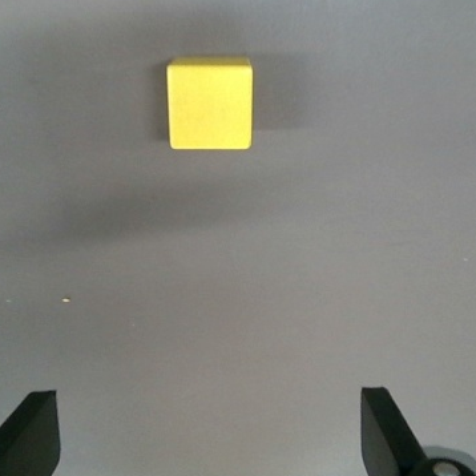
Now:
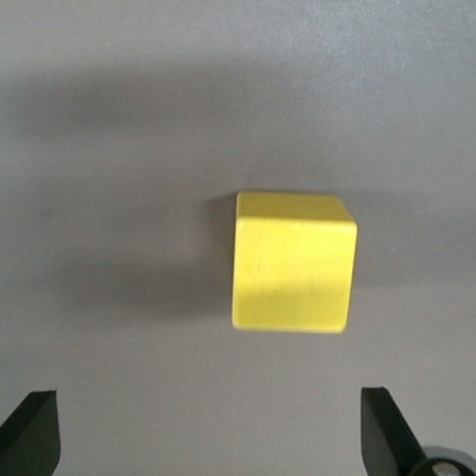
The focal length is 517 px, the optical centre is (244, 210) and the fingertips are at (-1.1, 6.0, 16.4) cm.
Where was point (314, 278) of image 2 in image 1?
[225, 108]
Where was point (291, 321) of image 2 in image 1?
[211, 140]
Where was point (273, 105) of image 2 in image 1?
out of view
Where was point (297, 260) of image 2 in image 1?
[212, 95]
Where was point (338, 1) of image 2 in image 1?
out of view
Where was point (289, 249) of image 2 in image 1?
[205, 87]
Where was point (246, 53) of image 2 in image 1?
out of view
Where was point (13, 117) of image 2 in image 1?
[0, 2]
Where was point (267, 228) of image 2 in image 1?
[189, 72]
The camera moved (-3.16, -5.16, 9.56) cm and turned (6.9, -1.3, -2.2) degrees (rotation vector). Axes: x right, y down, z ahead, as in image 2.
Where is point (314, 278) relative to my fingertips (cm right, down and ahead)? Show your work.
Match in image 1: (225, 108)
Lens distortion: small
Without the rotation = (225, 108) rotated by (-6.9, 1.3, 2.2) degrees = (240, 171)
Disparity in y = 171 - 278 = -107 px
Pixels from centre = 171 - 210 = -39 px
Depth = (focal length × move down - pixels from centre × move ahead) / disparity = (517 × (-5.16) - (-39) × 9.56) / (-107) = (-2667.72 - (-372.84)) / (-107) = -2294.88 / (-107) = 21.4 cm
Right of the camera = (x - centre x) × depth / focal length = (314 - 244) × 21.4 / 517 = 2.9 cm
Down from the camera = (y - centre y) × depth / focal length = (278 - 210) × 21.4 / 517 = 2.8 cm
Offset = (right, down, depth) - fingertips = (2.9, 2.8, 21.4) - (-1.1, 6.0, 16.4) = (4.0, -3.2, 5.0) cm
Between the fingers? no
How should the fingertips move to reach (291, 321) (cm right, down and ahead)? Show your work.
Match in image 1: (211, 140)
Lens distortion: small
Without the rotation = (211, 140) rotated by (-6.9, 1.3, 2.2) degrees = (225, 202)
Disparity in y = 202 - 321 = -119 px
Pixels from centre = 202 - 210 = -8 px
Depth = (focal length × move down - pixels from centre × move ahead) / disparity = (517 × (-5.16) - (-8) × 9.56) / (-119) = (-2667.72 - (-76.48)) / (-119) = -2591.24 / (-119) = 21.8 cm
Right of the camera = (x - centre x) × depth / focal length = (291 - 244) × 21.8 / 517 = 2.0 cm
Down from the camera = (y - centre y) × depth / focal length = (321 - 210) × 21.8 / 517 = 4.7 cm
Offset = (right, down, depth) - fingertips = (2.0, 4.7, 21.8) - (-1.1, 6.0, 16.4) = (3.1, -1.3, 5.4) cm
Between the fingers? no
